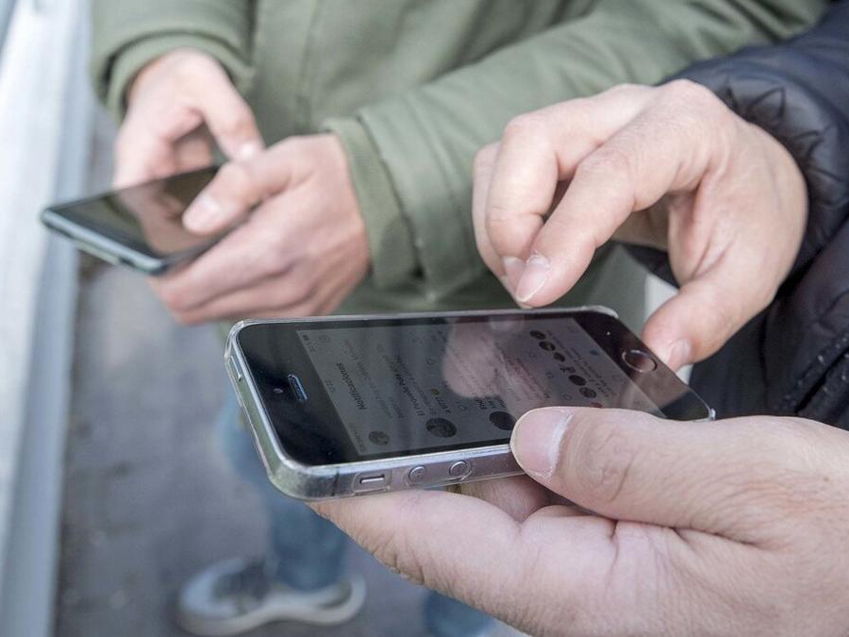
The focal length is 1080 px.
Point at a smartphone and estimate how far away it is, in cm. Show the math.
Position in the image: (429, 393)
Endpoints: (246, 410), (667, 368)
Apparent size = √((667 − 246)² + (410 − 368)²) = 423 px
True size ≈ 10.8 cm
Distance = focal length × true size / apparent size = 1080 × 10.8 / 423 = 27.6 cm
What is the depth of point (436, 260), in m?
0.372
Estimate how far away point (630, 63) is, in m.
0.366
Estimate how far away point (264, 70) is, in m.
0.410
